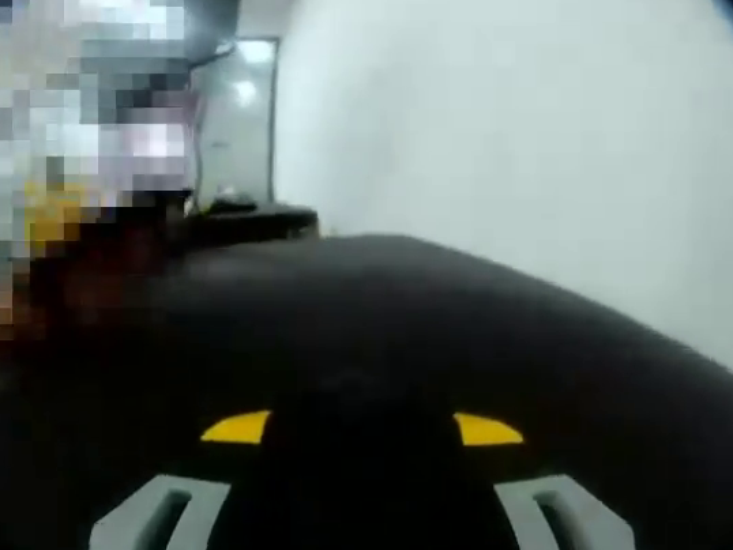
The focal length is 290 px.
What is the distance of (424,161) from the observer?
56.3 centimetres

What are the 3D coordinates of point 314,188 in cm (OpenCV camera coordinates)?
(-22.9, -38.2, 121.6)

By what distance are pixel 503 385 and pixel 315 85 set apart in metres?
1.307

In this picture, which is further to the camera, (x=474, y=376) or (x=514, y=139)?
(x=514, y=139)

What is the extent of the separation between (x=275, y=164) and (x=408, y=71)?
1655 mm

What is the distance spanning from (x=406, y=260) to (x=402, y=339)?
24.0 cm

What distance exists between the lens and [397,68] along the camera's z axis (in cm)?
56.1

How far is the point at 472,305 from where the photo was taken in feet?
0.871

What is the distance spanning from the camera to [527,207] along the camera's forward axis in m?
0.363

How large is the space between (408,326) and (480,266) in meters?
0.239

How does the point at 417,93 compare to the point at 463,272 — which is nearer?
the point at 463,272

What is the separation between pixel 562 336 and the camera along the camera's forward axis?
7.80 inches

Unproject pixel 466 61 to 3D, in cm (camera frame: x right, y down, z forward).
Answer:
(17.6, -37.7, 38.3)

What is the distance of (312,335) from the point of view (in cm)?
20.2

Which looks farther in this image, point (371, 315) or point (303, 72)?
point (303, 72)

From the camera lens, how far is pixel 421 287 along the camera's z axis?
311 mm

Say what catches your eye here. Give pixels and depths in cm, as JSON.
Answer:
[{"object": "table", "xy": [472, 324], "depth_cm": 22.5}]

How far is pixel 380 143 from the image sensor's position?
695 millimetres
